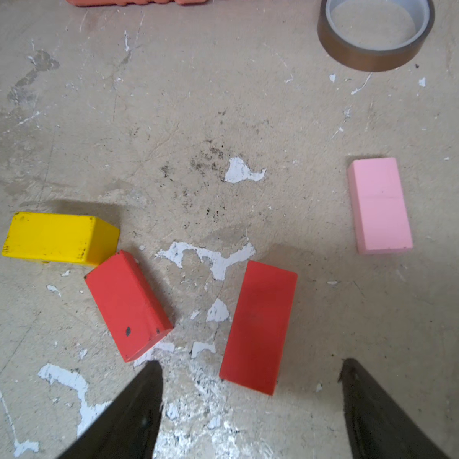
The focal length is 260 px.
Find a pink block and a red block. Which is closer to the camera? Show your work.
Pink block: pixel (380, 204), depth ≈ 16.9 cm
Red block: pixel (257, 326), depth ≈ 14.2 cm
Depths: 14.2 < 16.9
Closer to the camera: red block
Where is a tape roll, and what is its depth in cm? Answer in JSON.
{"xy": [376, 36], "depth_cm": 22.6}
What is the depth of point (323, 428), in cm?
15.0
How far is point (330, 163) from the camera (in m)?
0.196
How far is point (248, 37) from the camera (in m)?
0.238
